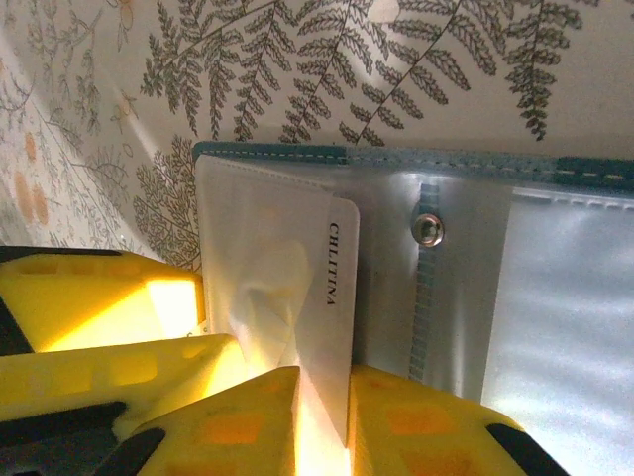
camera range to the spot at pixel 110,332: 0.127 m
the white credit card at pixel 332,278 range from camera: 0.090 m
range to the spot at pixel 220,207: 0.120 m
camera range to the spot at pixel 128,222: 0.178 m
